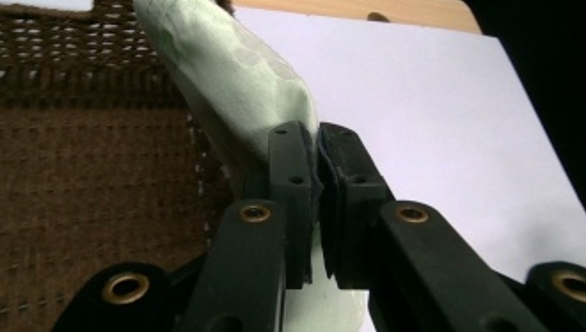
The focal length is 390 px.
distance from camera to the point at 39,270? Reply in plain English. Depth: 26.0 centimetres.
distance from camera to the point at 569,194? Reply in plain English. Depth: 59.8 centimetres.
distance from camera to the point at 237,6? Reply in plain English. Depth: 43.0 centimetres.
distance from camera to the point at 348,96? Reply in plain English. Depth: 45.7 centimetres.
